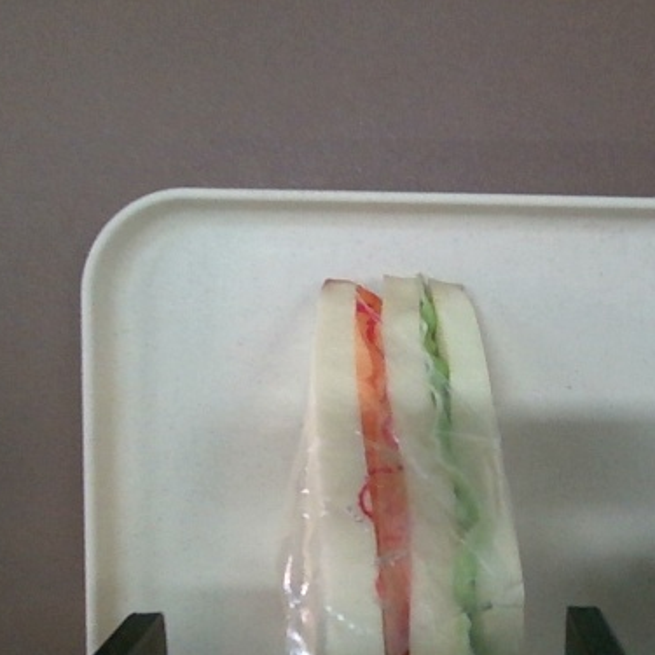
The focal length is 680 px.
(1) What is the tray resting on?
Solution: It is resting on a plain brownish-gray surface.
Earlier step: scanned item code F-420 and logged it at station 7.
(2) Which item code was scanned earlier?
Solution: The item code scanned earlier was F-420.
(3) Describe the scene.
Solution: A wrapped sandwich with orange-red and green fillings between slices of white bread sits on an off-white tray. The tray rests on a plain brownish-gray surface. Two dark gripper tips show at the bottom edge of the photo.
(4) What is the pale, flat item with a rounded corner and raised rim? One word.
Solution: Tray
(5) wrist camera vertical offset from the gripper's centerline to the sandwich at 399,538
(in cm)
Solution: 1.6cm up.
(6) Please report the left/right offset of the sandwich at 399,538 from the gripper. (in cm)
Solution: 0.9cm right.
